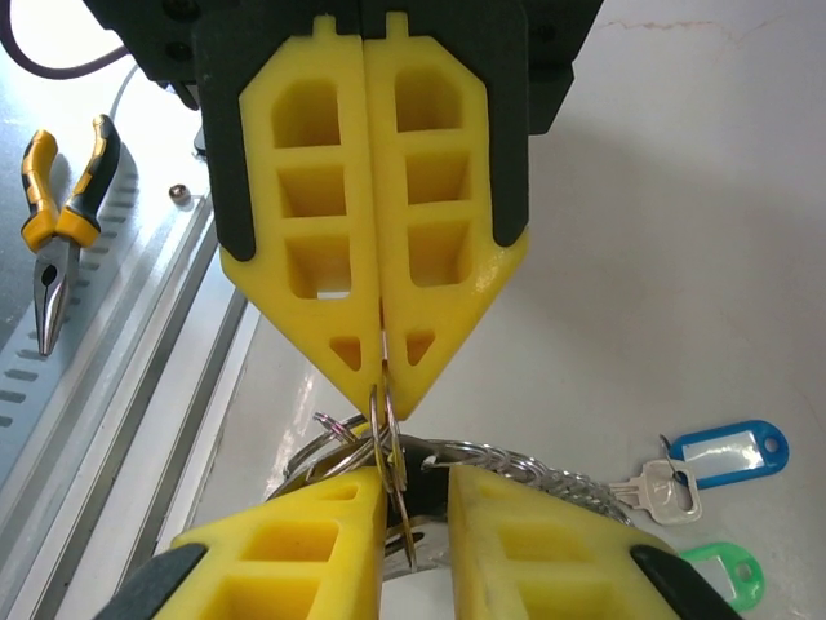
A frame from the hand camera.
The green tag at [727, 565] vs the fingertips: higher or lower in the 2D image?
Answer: In the 2D image, the green tag at [727, 565] appears lower than the fingertips.
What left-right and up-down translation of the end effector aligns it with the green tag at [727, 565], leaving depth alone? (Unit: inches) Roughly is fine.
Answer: 5 inches right and 4 inches down to line up with the green tag at [727, 565].
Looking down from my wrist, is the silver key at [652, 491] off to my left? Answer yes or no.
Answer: No
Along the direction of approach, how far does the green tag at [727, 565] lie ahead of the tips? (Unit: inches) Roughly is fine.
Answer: 2 inches forward.
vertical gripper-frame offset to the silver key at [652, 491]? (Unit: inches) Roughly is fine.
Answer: It's 3 inches down.
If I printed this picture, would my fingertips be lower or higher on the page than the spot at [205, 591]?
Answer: The fingertips are higher in the picture.
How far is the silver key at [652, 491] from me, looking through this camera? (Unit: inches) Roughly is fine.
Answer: The camera is 8 inches from the silver key at [652, 491].
